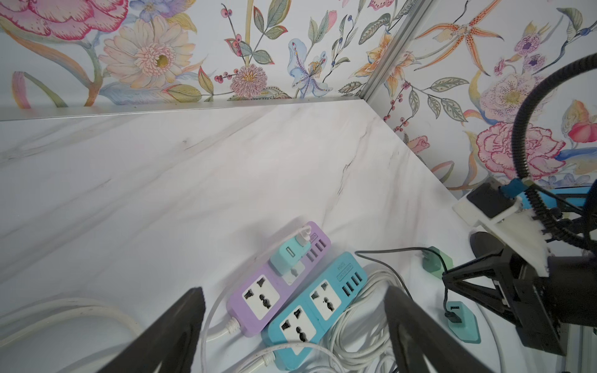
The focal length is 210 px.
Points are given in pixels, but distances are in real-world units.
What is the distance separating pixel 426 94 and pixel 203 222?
70.0cm

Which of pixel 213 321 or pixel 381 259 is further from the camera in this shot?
pixel 381 259

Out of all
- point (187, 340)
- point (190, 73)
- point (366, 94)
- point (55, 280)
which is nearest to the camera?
point (187, 340)

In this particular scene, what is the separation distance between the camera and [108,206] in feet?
0.870

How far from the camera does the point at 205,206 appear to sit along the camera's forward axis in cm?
31.0

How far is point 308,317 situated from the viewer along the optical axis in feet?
0.805

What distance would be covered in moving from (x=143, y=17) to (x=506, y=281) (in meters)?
0.557

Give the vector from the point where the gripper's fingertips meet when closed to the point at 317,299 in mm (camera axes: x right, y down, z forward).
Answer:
(26, 87, 165)

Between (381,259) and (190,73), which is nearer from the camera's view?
(381,259)

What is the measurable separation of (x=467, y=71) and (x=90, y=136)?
823 millimetres

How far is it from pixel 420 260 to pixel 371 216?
118 mm

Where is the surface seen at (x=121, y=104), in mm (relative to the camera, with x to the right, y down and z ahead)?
(-315, -130, 376)

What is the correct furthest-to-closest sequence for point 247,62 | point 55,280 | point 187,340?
point 247,62
point 55,280
point 187,340

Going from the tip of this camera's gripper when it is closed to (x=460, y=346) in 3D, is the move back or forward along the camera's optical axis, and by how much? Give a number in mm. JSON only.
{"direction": "back", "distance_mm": 33}

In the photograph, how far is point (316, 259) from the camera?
0.962 feet

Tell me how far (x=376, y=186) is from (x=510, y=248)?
0.256 meters

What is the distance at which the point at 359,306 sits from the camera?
30.4cm

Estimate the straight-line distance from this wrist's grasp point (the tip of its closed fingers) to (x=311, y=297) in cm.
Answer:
18.7

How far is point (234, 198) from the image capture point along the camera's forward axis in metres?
0.335

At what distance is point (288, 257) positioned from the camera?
9.26 inches

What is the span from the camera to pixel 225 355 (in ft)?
0.736

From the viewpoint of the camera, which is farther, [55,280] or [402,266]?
[402,266]

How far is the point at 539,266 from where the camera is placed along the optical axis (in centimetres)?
20.0

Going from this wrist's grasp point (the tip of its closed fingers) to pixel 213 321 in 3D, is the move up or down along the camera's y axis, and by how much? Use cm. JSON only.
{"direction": "down", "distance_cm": 9.8}

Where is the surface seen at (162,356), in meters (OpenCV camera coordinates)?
(-0.043, 0.053, 0.067)

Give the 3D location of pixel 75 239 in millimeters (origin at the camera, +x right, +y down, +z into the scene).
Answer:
(-248, 61, 235)

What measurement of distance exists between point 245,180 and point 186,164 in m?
0.096
